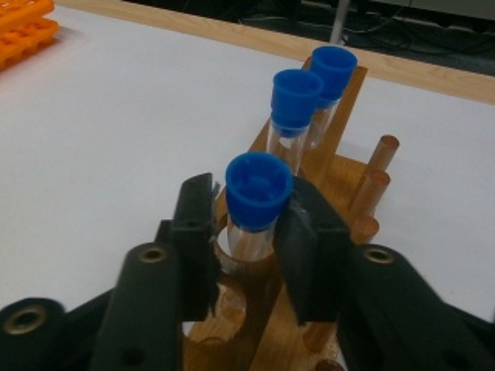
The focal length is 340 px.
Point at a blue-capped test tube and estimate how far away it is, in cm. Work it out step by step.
Pixel: (297, 82)
Edges: (271, 113), (308, 124)
Apparent span = √((308 − 271)² + (124 − 113)²) = 39 px
Real span ≈ 1.3 cm
Depth = focal length × real span ÷ apparent span = 340 × 1.3 ÷ 39 = 11.3 cm
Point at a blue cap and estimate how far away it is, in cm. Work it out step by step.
Pixel: (259, 173)
Edges: (259, 152), (259, 231)
Apparent span = 231 − 152 = 79 px
Real span ≈ 2.0 cm
Depth = focal length × real span ÷ apparent span = 340 × 2.0 ÷ 79 = 8.6 cm
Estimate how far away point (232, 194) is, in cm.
8.1
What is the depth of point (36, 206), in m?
0.240
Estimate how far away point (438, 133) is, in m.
0.280
